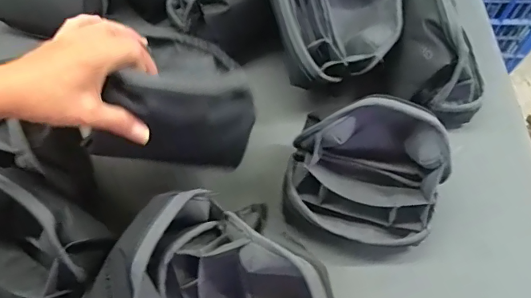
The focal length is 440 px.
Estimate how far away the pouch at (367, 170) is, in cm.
49.0
